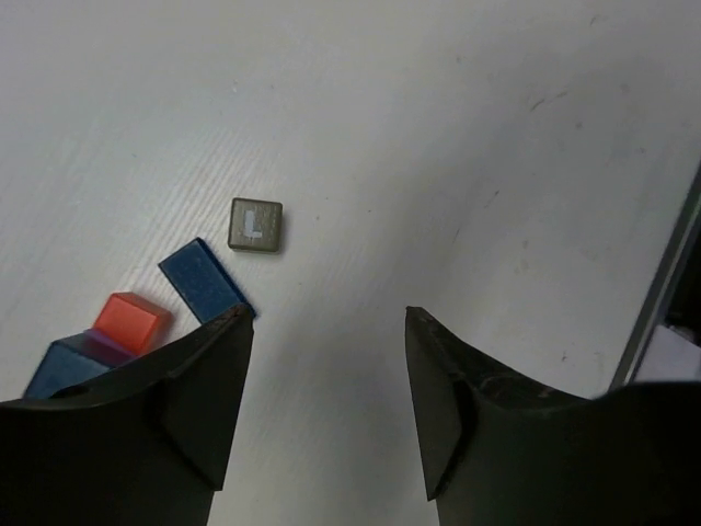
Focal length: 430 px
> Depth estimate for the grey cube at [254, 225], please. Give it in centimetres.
24.7
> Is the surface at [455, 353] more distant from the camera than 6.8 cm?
Yes
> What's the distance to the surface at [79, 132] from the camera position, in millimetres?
259
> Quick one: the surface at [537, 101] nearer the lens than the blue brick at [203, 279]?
No
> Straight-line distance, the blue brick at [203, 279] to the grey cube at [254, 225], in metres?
0.046
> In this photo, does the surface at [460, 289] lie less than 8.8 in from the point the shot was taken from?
No
